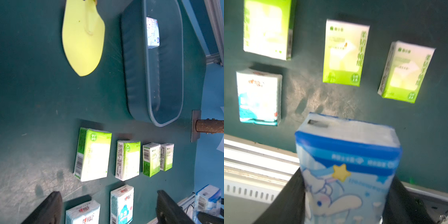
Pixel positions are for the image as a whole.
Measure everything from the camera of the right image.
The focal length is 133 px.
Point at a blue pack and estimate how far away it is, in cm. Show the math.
Position in the image: (346, 143)
Endpoints: (299, 168), (397, 168)
Size in pixels = 397 - 299 = 98 px
Actual size ~ 5.4 cm
Depth = focal length * actual size / size in pixels = 133 * 5.4 / 98 = 7.3 cm
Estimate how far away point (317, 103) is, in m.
0.220
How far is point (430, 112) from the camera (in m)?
0.235
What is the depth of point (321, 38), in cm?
19.1
